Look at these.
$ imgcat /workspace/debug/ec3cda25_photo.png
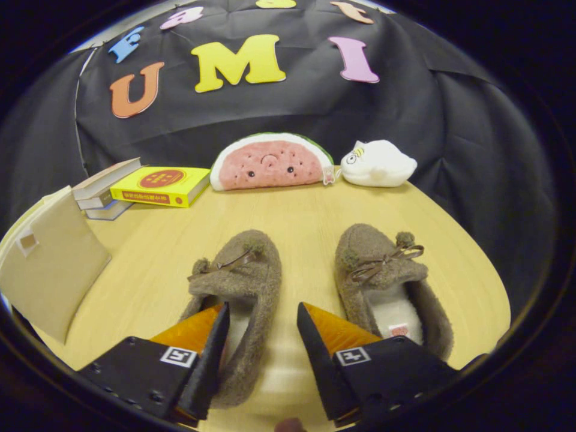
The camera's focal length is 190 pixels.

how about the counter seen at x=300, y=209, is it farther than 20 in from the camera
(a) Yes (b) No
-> (b) No
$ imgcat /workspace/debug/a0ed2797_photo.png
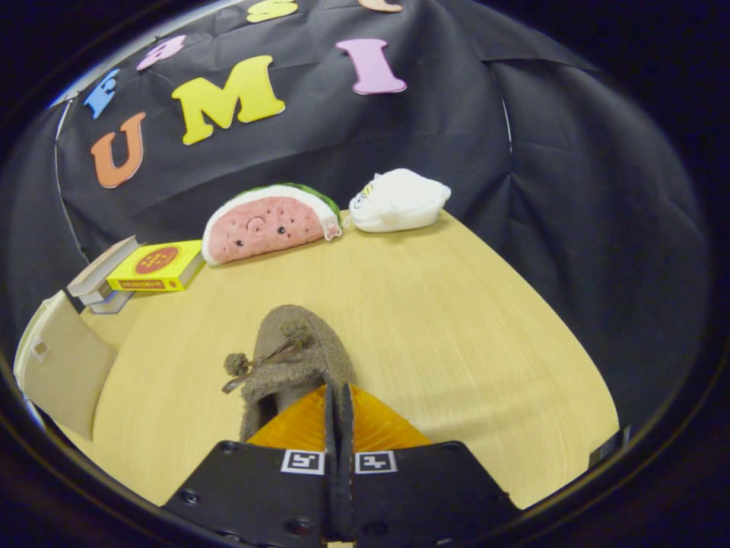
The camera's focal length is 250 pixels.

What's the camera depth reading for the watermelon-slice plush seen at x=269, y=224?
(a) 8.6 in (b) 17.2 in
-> (b) 17.2 in
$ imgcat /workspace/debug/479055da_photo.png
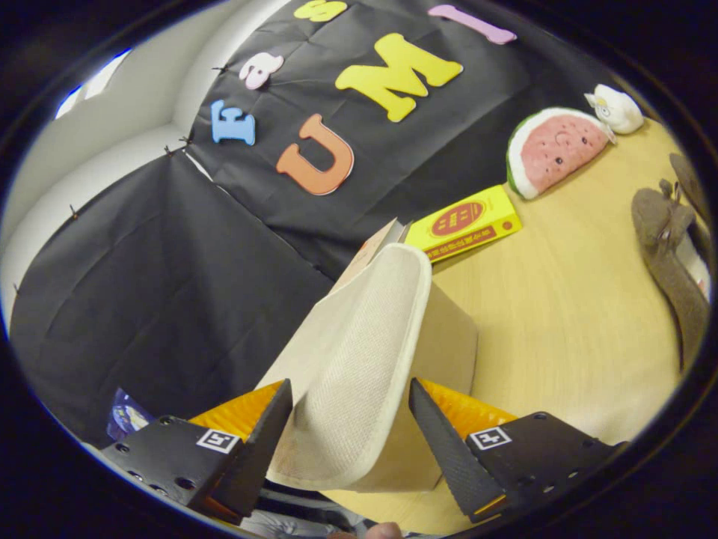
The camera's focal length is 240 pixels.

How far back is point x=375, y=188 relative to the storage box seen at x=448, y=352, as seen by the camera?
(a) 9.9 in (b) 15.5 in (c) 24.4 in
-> (c) 24.4 in
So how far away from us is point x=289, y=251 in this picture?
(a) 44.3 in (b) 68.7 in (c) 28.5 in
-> (a) 44.3 in
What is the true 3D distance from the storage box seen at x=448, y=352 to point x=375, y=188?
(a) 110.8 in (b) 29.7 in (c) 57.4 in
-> (b) 29.7 in
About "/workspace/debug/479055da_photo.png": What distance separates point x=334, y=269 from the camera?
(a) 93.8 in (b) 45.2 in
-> (b) 45.2 in
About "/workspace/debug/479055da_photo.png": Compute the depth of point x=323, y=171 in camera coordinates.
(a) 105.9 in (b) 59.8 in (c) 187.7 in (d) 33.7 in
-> (d) 33.7 in
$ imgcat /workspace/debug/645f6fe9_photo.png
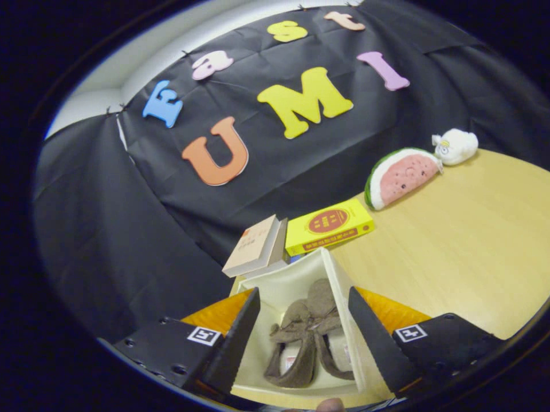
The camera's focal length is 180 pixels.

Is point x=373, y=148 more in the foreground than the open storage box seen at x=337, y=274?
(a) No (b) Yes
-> (a) No
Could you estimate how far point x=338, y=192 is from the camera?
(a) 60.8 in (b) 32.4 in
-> (b) 32.4 in
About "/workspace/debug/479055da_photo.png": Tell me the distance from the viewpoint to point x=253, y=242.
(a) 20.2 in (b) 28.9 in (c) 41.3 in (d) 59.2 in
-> (c) 41.3 in
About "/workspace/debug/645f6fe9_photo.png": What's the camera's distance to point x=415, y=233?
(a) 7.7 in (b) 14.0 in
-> (b) 14.0 in
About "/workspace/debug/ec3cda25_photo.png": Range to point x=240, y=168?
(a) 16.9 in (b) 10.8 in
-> (a) 16.9 in
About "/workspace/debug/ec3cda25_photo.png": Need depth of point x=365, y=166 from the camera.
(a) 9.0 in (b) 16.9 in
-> (b) 16.9 in
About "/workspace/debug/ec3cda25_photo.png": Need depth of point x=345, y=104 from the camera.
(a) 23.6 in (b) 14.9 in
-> (a) 23.6 in
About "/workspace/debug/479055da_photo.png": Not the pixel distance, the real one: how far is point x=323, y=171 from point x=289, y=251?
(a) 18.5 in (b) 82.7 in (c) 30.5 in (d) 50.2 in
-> (a) 18.5 in
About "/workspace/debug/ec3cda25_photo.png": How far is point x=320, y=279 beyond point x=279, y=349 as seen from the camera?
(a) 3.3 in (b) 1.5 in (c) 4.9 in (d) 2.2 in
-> (a) 3.3 in
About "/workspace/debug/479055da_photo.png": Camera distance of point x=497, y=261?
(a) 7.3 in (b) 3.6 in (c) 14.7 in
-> (c) 14.7 in
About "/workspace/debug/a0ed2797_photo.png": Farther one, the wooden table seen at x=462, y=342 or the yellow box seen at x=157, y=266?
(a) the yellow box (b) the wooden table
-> (a) the yellow box
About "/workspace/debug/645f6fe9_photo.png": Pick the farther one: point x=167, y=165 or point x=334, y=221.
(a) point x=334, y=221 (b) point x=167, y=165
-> (b) point x=167, y=165
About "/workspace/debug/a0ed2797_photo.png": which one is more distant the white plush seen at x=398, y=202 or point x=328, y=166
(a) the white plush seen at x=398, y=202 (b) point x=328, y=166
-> (b) point x=328, y=166
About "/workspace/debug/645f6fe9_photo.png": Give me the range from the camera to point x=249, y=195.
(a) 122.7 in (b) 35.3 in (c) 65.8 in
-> (b) 35.3 in
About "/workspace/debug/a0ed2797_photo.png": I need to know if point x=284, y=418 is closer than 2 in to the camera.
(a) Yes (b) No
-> (b) No
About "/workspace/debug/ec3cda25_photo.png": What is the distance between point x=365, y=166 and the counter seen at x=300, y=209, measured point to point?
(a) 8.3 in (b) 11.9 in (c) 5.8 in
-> (a) 8.3 in
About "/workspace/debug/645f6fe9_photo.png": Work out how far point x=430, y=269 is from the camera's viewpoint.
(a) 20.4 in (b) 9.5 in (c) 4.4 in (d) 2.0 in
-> (b) 9.5 in
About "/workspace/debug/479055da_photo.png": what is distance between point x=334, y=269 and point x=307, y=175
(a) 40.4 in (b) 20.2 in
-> (b) 20.2 in
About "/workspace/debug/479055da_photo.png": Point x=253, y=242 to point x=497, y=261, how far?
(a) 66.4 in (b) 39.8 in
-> (b) 39.8 in
